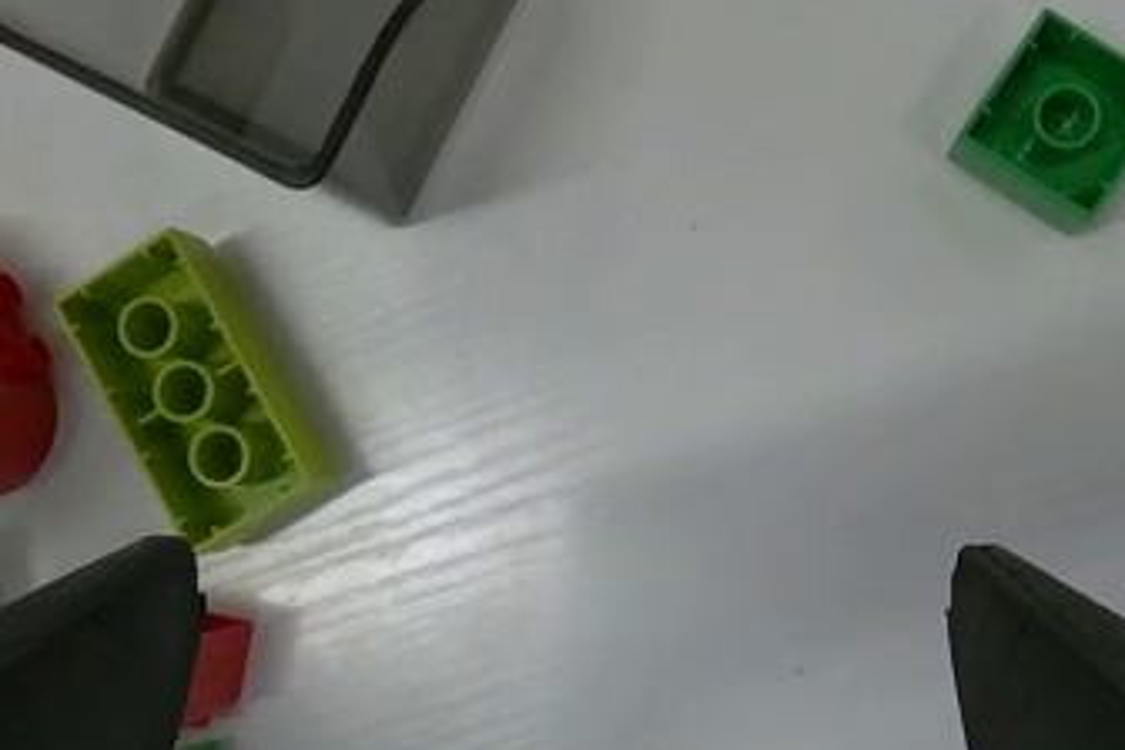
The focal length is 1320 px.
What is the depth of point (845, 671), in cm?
28.2
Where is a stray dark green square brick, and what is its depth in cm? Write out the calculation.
Position in the image: (1076, 108)
Edges: (1015, 199), (1114, 51)
Size in the image = √((1114 - 1015)² + (199 - 51)²) = 178 px
Physical size ≈ 3.4 cm
Depth = focal length · physical size / size in the image = 1320 · 3.4 / 178 = 25.2 cm
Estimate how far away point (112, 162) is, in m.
0.305
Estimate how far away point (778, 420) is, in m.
0.285
